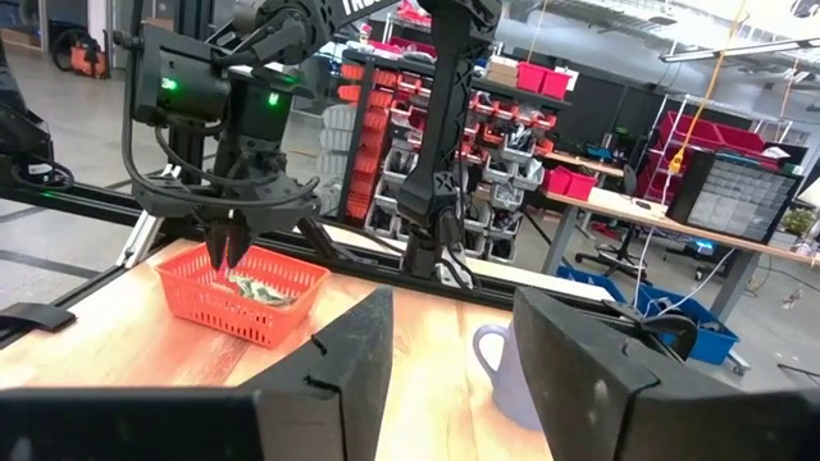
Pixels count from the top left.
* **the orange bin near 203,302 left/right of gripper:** left
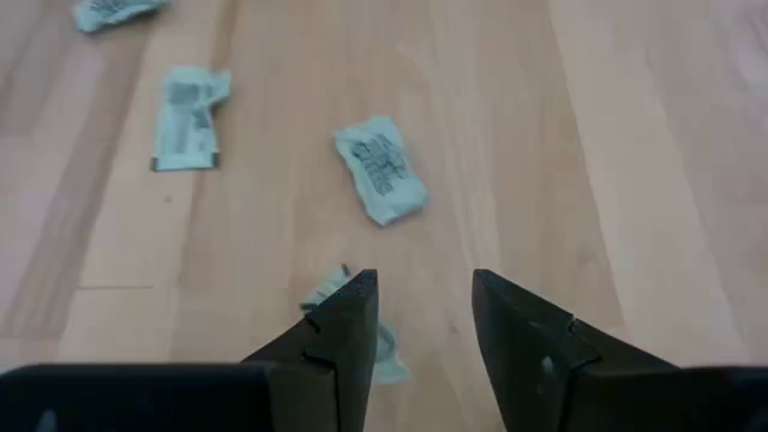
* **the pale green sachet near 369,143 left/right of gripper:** left
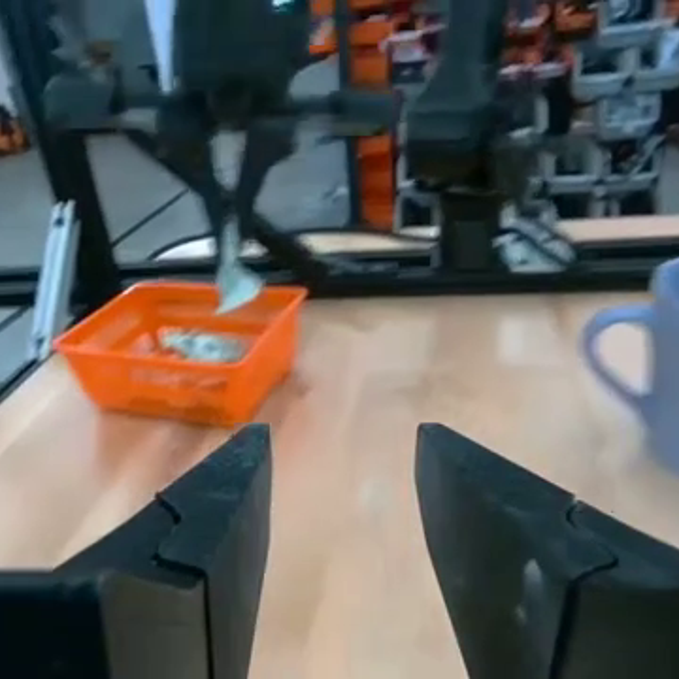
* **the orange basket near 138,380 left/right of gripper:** left
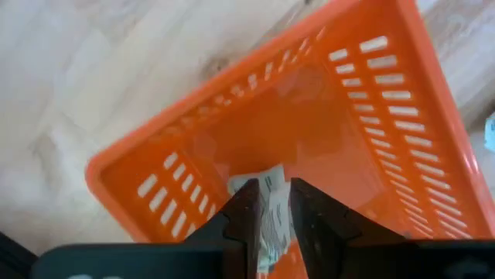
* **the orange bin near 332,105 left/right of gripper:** right
